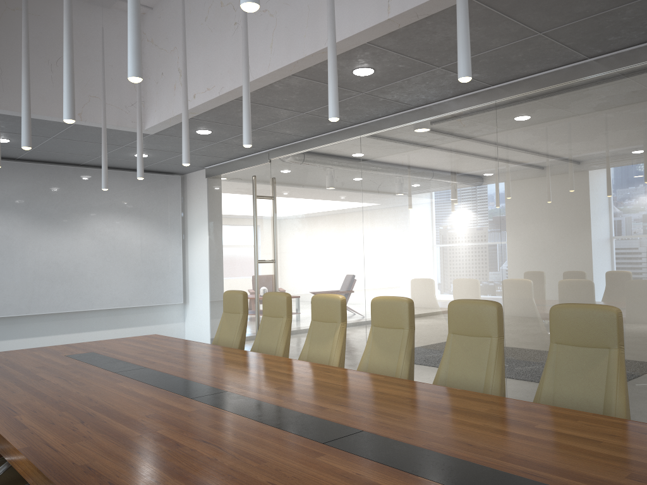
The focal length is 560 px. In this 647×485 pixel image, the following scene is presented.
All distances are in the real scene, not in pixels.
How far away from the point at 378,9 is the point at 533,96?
2.19 m

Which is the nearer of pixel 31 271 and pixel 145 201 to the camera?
pixel 31 271

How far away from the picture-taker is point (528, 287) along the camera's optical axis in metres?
5.62

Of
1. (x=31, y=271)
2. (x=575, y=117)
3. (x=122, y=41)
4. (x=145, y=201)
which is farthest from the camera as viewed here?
(x=145, y=201)

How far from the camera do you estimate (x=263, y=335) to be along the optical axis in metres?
5.89

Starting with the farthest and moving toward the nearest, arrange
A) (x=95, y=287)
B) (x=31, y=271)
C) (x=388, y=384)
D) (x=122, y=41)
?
(x=95, y=287) → (x=31, y=271) → (x=122, y=41) → (x=388, y=384)

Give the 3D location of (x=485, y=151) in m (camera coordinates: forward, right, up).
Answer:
(5.99, 1.73, 0.98)

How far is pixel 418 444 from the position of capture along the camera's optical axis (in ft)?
8.09

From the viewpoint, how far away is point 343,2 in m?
4.50

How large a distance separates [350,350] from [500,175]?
3.09 meters

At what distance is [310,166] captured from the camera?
8.16 meters

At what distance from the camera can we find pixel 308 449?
8.01ft

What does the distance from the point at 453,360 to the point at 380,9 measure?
8.77 ft

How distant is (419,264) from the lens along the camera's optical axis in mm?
6651

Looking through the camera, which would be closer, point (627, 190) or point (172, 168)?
point (627, 190)

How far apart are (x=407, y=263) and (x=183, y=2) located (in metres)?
3.75

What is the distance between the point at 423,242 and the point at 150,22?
14.6 feet

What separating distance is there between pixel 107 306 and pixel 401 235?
227 inches

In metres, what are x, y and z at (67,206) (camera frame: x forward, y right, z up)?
(9.48, -4.34, 0.61)

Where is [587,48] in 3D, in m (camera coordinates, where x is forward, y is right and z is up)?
(4.89, 2.31, 1.69)

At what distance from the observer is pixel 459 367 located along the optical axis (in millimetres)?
4055

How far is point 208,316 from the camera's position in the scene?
10.4 meters

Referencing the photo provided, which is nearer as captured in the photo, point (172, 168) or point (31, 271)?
point (31, 271)
